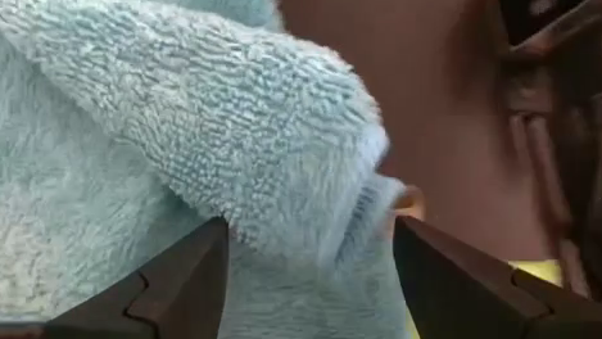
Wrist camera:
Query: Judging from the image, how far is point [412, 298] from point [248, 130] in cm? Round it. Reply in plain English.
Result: The segment joining point [412, 298] and point [248, 130] has a length of 6 centimetres.
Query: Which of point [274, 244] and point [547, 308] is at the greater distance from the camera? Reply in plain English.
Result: Of point [274, 244] and point [547, 308], the one with the larger depth is point [274, 244].
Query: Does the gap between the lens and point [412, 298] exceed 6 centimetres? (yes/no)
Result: yes
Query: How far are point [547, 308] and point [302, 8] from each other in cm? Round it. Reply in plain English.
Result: Measured in 3D, the distance from point [547, 308] to point [302, 8] is 14 centimetres.
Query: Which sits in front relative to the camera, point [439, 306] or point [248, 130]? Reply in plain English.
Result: Comparing how far point [439, 306] and point [248, 130] are from the camera, the nearer is point [439, 306].
